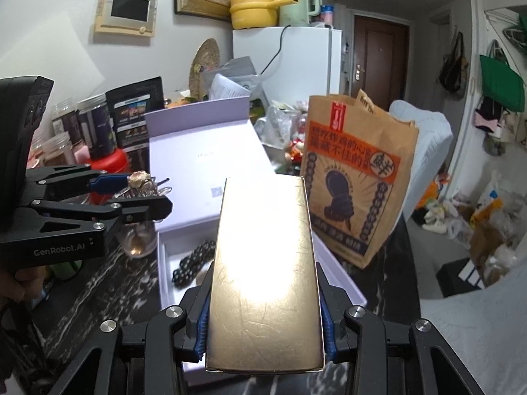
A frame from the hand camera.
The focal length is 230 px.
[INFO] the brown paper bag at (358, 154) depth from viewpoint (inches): 10.7
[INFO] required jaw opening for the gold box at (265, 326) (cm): 4.3
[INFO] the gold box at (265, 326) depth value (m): 0.079
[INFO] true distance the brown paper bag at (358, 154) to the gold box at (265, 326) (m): 0.251
